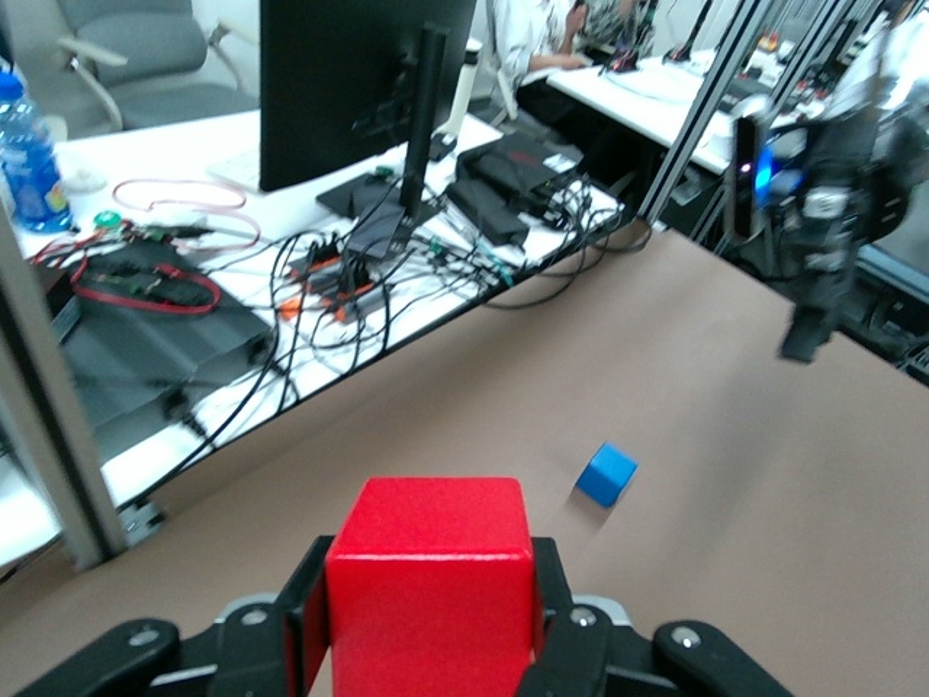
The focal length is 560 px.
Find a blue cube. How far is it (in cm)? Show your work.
Location: (607, 472)
Edges: (592, 497), (622, 453)
Size in the image = √((622 − 592)² + (497 − 453)²) = 53 px
True size ≈ 6.7 cm
Distance from the camera = focal length × true size / size in the image = 560 × 6.7 / 53 = 70.8 cm
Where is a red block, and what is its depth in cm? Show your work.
Location: (430, 569)
Edges: (327, 587), (533, 587)
Size in the image = 533 − 327 = 206 px
True size ≈ 4.9 cm
Distance from the camera = focal length × true size / size in the image = 560 × 4.9 / 206 = 13.3 cm
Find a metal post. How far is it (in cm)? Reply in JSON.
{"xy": [39, 407], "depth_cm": 35.9}
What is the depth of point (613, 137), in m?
2.031
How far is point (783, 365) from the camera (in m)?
1.035
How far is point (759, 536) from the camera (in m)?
0.736
